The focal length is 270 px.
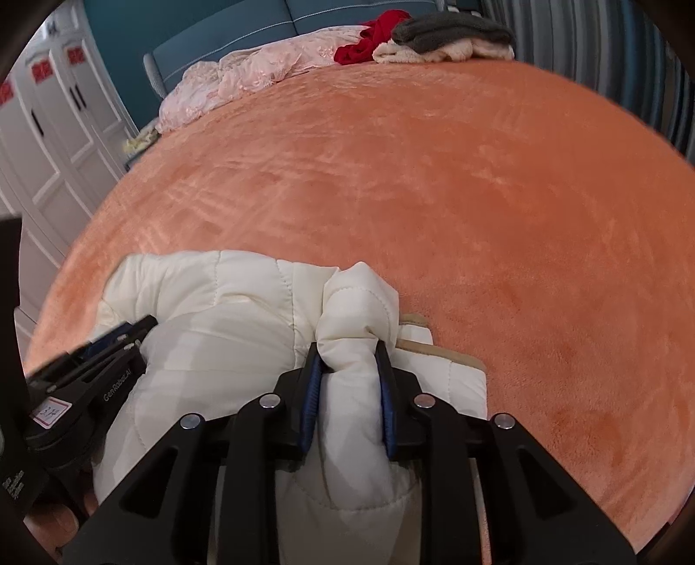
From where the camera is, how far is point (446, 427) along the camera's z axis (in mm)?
63

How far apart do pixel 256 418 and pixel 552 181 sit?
281 mm

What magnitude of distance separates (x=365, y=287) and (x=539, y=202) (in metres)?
0.17

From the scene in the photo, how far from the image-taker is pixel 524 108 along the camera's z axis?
0.30 meters

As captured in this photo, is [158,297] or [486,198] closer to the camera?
[158,297]

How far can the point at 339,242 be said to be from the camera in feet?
0.63

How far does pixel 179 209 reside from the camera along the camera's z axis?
320 mm

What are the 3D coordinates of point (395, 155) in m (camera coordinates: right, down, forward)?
(0.048, -0.131, 0.253)

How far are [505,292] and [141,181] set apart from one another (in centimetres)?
83.5

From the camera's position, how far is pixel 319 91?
1.757 ft

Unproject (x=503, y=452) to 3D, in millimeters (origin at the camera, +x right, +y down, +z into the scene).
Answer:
(40, 44, 50)

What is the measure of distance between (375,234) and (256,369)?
123mm

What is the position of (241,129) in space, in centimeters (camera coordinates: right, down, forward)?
(-23.6, -33.6, 48.4)

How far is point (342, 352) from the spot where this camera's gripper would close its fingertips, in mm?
28

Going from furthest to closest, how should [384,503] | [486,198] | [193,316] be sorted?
1. [486,198]
2. [193,316]
3. [384,503]

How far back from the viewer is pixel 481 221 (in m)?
0.17

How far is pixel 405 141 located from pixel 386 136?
3.0cm

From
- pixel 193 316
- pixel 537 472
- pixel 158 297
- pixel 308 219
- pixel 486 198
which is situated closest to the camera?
pixel 537 472

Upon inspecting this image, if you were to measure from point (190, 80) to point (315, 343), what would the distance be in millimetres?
1558

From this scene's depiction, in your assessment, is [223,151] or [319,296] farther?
[223,151]

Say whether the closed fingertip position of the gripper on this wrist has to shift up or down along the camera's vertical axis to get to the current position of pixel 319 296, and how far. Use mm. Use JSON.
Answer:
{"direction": "up", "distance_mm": 30}

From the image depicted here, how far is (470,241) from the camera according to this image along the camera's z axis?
164 millimetres

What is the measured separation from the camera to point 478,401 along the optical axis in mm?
90

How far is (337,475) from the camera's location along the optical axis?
0.226ft

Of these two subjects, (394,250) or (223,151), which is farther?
(223,151)

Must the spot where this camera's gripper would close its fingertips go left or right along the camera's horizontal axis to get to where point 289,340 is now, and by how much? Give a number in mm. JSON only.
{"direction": "left", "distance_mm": 29}

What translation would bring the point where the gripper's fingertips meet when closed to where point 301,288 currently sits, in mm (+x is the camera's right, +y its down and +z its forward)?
(-24, -33, 2)
